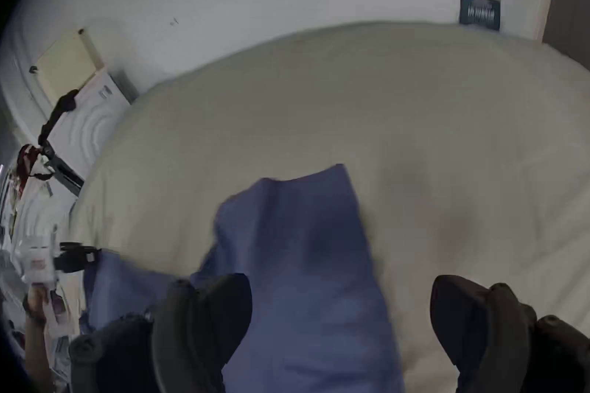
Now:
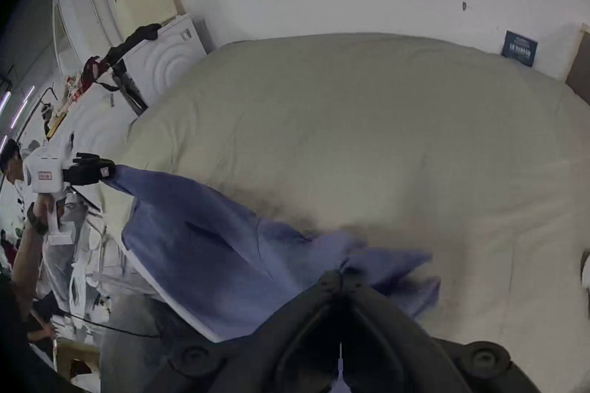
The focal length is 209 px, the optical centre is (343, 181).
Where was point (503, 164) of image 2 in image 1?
[520, 246]
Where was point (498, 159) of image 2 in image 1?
[511, 239]
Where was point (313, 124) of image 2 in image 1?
[183, 228]
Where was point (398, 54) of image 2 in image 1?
[318, 54]
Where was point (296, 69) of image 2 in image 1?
[186, 118]
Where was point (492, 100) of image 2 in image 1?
[476, 97]
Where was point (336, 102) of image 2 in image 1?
[213, 175]
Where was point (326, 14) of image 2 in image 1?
[235, 26]
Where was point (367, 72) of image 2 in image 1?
[266, 98]
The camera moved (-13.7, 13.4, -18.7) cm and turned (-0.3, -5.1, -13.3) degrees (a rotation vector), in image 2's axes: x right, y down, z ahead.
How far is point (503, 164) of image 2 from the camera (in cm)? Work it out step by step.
Match in image 1: (520, 246)
Lens distortion: too large to triangulate
Depth by eye ≈ 32.1 cm
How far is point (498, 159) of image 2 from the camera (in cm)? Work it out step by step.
Match in image 1: (511, 239)
Lens distortion: too large to triangulate
Depth by eye ≈ 32.8 cm
